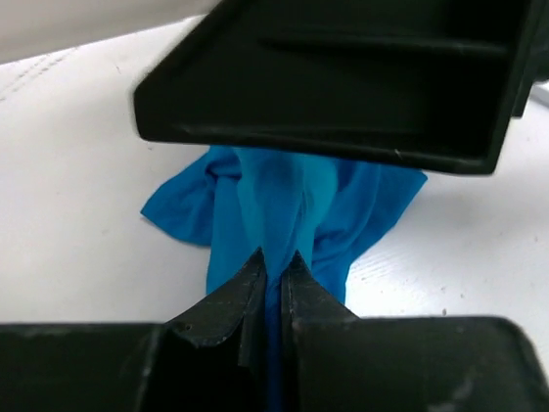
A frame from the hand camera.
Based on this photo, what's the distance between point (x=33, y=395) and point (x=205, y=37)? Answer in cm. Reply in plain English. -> approx 7.4 cm
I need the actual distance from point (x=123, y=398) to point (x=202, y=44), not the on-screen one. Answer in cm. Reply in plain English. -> 7.4 cm or so.
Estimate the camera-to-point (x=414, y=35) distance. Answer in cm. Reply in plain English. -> 8.1 cm, roughly.
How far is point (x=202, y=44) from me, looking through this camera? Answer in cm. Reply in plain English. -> Point (x=202, y=44) sits about 8.4 cm away.
